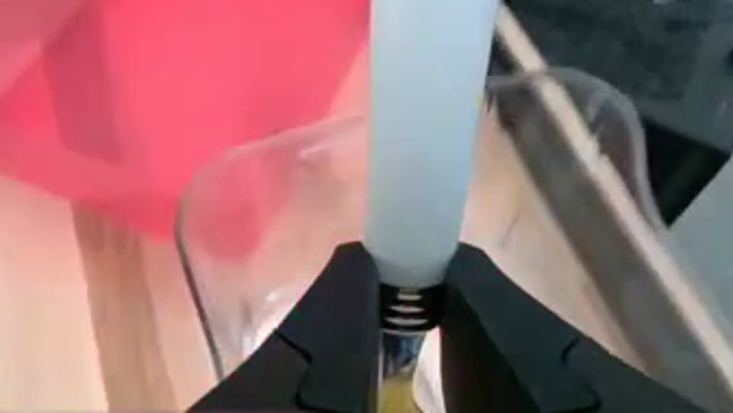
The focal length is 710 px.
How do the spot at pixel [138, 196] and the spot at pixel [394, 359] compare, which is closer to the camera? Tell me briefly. Going with the spot at pixel [394, 359].
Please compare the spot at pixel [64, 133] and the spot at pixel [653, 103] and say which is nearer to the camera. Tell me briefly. The spot at pixel [64, 133] is closer.
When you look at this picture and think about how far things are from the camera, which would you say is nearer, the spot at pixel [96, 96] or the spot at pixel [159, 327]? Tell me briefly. The spot at pixel [159, 327], by the look of it.
